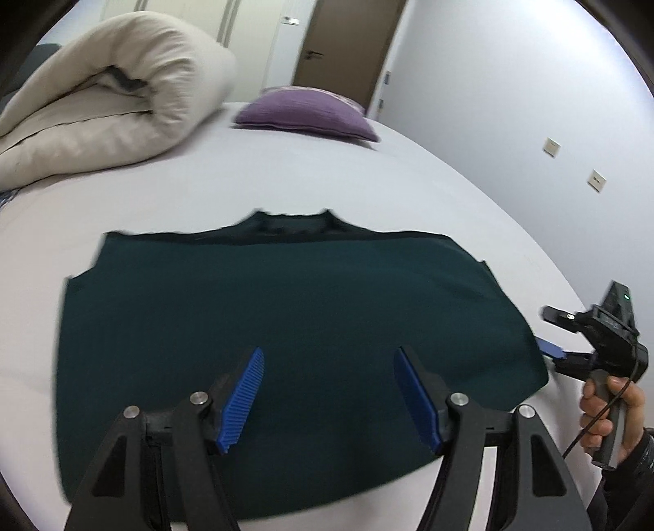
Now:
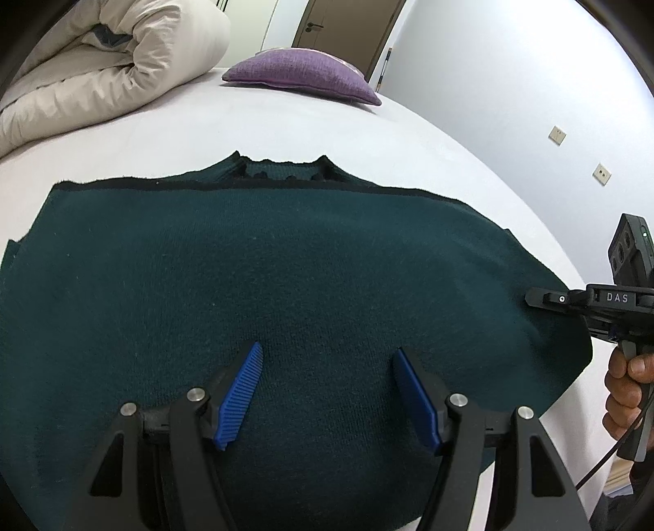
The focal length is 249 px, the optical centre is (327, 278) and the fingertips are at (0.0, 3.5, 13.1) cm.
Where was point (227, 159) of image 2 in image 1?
[251, 218]
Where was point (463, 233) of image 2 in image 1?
[447, 267]
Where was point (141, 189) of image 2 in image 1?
[183, 242]
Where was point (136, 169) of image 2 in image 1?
[174, 221]
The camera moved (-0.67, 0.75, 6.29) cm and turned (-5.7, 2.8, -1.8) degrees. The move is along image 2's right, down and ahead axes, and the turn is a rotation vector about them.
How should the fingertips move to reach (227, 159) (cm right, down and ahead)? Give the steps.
Same point in image 1: (251, 218)
Lens distortion: too large to triangulate
Depth ~ 20.4 cm
Right of the camera ~ -9.5 cm
Down from the camera ~ -11.4 cm
Offset = (right, down, depth) - fingertips = (-9.5, -11.4, 20.4) - (0.0, 3.5, 13.1) = (-9.5, -14.9, 7.3) cm
If I closed now, would that point be between the fingertips? no
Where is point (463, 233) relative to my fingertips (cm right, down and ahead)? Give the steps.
Same point in image 1: (447, 267)
Lens distortion: too large to triangulate
Depth ~ 20.6 cm
Right of the camera ~ 12.9 cm
Down from the camera ~ -4.3 cm
Offset = (right, down, depth) - fingertips = (12.9, -4.3, 20.6) - (0.0, 3.5, 13.1) = (12.9, -7.8, 7.5) cm
If I closed now, would that point be between the fingertips? no
